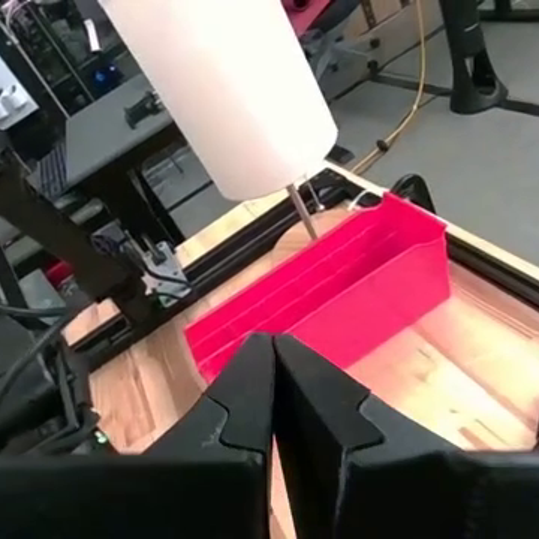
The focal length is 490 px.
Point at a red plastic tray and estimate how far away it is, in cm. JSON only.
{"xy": [357, 286], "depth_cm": 46.9}
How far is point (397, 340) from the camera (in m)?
0.53
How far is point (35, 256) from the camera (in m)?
1.12
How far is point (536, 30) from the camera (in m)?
2.73
